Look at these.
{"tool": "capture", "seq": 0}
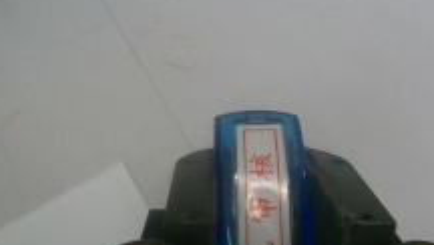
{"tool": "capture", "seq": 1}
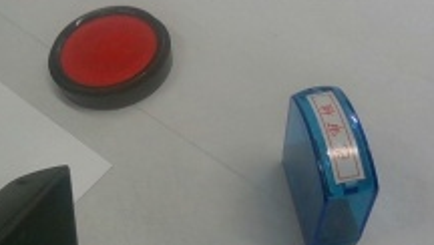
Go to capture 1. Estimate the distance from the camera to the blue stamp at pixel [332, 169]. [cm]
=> 14.6
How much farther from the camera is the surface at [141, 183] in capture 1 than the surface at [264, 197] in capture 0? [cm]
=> 12.4
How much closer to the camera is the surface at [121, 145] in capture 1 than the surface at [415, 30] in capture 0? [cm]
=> 4.6
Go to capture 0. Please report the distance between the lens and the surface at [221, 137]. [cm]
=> 9.6
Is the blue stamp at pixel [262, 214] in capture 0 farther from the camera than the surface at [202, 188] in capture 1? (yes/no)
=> no
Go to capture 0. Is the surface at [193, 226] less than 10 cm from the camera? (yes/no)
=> yes
